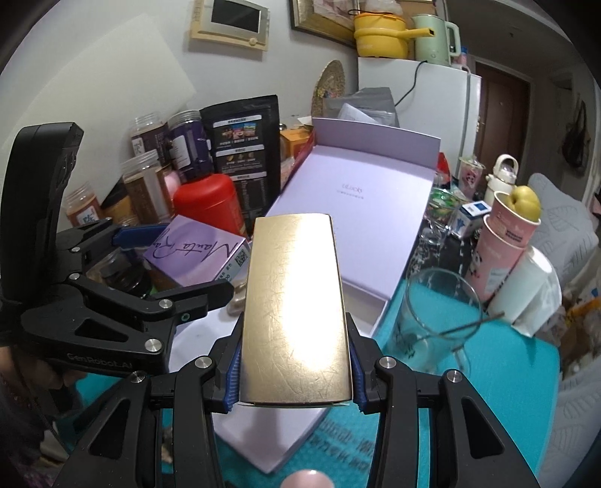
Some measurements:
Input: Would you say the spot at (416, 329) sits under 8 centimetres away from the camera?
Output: no
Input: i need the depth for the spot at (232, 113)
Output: 33.2 centimetres
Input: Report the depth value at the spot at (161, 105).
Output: 30.8 centimetres
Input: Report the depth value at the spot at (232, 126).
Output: 34.3 centimetres
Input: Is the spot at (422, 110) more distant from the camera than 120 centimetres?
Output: no
